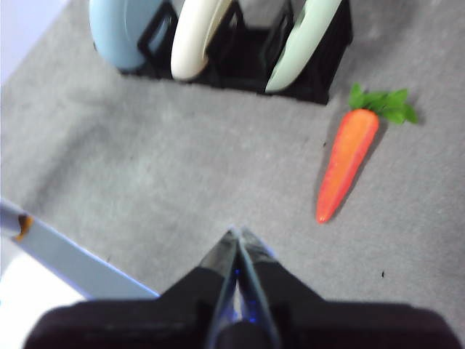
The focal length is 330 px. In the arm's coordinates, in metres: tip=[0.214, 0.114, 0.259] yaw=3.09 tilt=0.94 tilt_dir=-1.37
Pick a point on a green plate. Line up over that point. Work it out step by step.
Green plate: pixel (301, 43)
Going straight down, the gripper lands at: (311, 316)
Gap right in the picture ≈ 0.030 m (as if seen from straight overhead; perspective puts the point's pixel left of the landing spot)
Gap up in the picture ≈ 0.236 m
Picture right, in the arm's axes = (cos(yaw), sin(yaw)) = (cos(3.09), sin(3.09)) = (-0.999, 0.052)
Picture up, in the arm's axes = (-sin(yaw), cos(yaw)) = (-0.052, -0.999)
Move = gap right * picture right + gap up * picture up = 0.030 * (-0.999, 0.052) + 0.236 * (-0.052, -0.999) = (-0.042, -0.234) m
Goal = tip + move = (0.214, 0.114) + (-0.042, -0.234) = (0.172, -0.120) m
Distance to move = sqrt((-0.042)^2 + (-0.234)^2) = 0.238 m
Lined up to begin with (within 0.02 m)? 0.238 >= 0.02, so no
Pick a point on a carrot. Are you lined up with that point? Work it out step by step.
Carrot: pixel (346, 164)
Going straight down, the gripper lands at: (311, 316)
Gap right in the picture ≈ 0.057 m
Gap up in the picture ≈ 0.149 m
Picture right, in the arm's axes = (cos(yaw), sin(yaw)) = (cos(3.09), sin(3.09)) = (-0.999, 0.052)
Picture up, in the arm's axes = (-sin(yaw), cos(yaw)) = (-0.052, -0.999)
Move = gap right * picture right + gap up * picture up = 0.057 * (-0.999, 0.052) + 0.149 * (-0.052, -0.999) = (-0.065, -0.146) m
Goal = tip + move = (0.214, 0.114) + (-0.065, -0.146) = (0.149, -0.032) m
Distance to move = sqrt((-0.065)^2 + (-0.146)^2) = 0.160 m
Lined up (within 0.02 m)? 0.160 >= 0.02, so no
